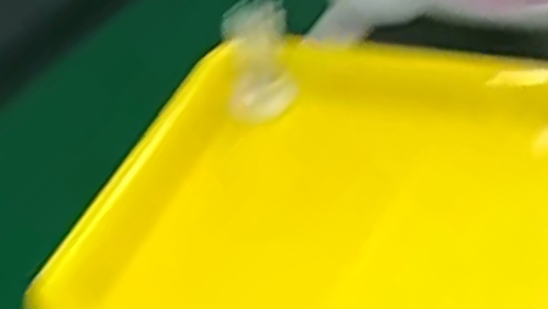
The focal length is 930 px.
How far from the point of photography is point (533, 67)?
511 mm

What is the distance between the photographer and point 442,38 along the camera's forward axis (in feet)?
2.211

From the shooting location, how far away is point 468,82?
1.688 feet

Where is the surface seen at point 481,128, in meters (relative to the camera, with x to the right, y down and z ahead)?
(0.115, -0.014, 0.521)

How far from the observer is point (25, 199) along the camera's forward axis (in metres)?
0.672

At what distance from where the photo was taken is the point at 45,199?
2.237ft

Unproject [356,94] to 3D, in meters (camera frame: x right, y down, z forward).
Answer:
(0.048, -0.034, 0.536)

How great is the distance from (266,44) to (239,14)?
24 mm

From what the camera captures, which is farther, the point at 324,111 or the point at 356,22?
the point at 356,22

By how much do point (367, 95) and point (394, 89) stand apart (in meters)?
0.016

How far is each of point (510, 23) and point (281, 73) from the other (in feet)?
0.636

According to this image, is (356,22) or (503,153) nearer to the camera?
(503,153)

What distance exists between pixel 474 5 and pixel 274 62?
185 mm

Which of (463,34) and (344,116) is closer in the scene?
(344,116)

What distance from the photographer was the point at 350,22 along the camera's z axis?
0.690 m

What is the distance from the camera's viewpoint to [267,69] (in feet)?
1.749

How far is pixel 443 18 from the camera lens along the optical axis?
2.173 ft

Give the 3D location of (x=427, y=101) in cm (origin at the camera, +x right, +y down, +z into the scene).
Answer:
(8.6, -2.9, 52.5)

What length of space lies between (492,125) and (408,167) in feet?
0.180

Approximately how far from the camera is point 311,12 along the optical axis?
68.4 cm

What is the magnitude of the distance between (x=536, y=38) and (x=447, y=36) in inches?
2.48
